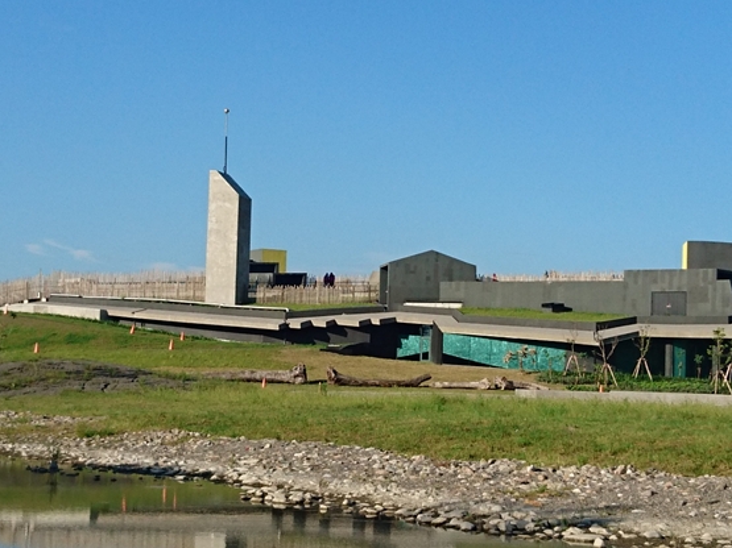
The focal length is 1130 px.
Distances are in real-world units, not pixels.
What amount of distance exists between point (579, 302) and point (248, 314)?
19.3m

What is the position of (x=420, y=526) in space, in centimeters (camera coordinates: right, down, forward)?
(110, 512, 2285)

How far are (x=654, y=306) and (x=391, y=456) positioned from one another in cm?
3433

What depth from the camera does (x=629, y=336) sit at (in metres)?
56.8

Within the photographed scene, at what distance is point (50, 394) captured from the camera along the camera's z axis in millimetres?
47541

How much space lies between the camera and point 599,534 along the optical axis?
21284 millimetres

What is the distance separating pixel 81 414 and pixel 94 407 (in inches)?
45.4

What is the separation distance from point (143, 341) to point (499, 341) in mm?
20131

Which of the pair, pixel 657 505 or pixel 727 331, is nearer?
pixel 657 505

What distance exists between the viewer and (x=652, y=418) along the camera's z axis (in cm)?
3520

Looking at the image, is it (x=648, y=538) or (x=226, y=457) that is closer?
(x=648, y=538)

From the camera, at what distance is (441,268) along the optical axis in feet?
235

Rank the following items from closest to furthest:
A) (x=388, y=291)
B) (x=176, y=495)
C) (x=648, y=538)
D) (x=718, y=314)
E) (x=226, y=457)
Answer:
(x=648, y=538)
(x=176, y=495)
(x=226, y=457)
(x=718, y=314)
(x=388, y=291)

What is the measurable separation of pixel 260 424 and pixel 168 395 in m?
9.61

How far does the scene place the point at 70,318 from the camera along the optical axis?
236ft

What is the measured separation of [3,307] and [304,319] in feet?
85.6

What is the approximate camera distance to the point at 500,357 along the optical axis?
59809 millimetres

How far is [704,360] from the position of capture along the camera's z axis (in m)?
57.8

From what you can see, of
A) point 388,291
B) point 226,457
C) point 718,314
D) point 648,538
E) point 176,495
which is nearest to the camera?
point 648,538

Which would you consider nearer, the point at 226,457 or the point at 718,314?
the point at 226,457

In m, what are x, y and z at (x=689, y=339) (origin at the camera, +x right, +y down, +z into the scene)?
(16.55, 3.35, 57.83)

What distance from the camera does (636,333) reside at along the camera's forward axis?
5691cm

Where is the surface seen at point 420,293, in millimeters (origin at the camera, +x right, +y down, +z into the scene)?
(3368, 1197, 70481)
